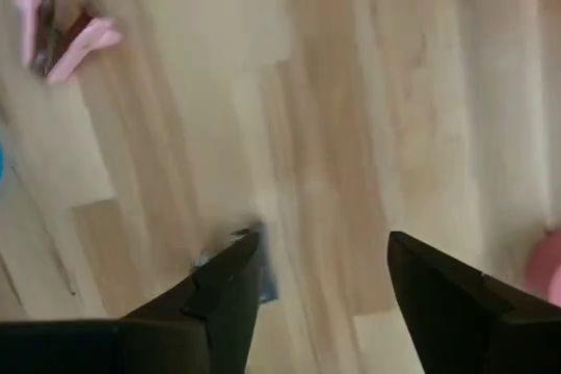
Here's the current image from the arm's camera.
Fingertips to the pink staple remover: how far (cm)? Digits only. 19.6
